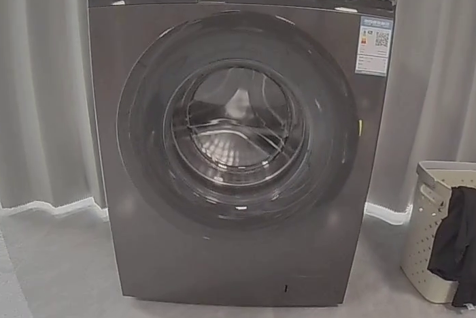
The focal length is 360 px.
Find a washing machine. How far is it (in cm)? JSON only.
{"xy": [238, 55], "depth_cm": 64.0}
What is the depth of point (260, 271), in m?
0.86
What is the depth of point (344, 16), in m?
0.60
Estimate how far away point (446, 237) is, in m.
0.80
